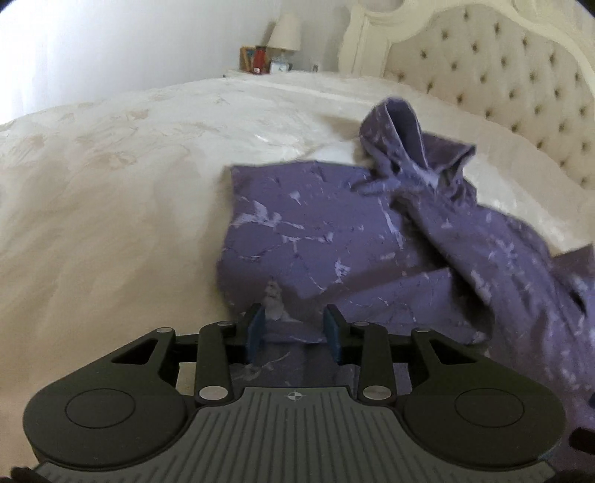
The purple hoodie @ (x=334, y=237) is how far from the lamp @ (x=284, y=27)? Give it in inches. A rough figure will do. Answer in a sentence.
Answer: I get 62 inches.
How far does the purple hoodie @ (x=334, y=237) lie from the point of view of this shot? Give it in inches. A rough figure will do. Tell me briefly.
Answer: Somewhere near 9 inches.
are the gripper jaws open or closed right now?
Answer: Open
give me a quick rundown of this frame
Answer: A black gripper faces a patterned purple garment lying on a cream-covered bed, with a small lamp in the background.
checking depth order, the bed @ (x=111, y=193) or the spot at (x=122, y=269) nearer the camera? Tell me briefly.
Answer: The spot at (x=122, y=269).
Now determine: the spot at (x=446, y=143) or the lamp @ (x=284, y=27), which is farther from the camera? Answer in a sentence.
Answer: My answer is the lamp @ (x=284, y=27).
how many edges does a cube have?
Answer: 12
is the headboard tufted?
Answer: Yes, it's tufted.
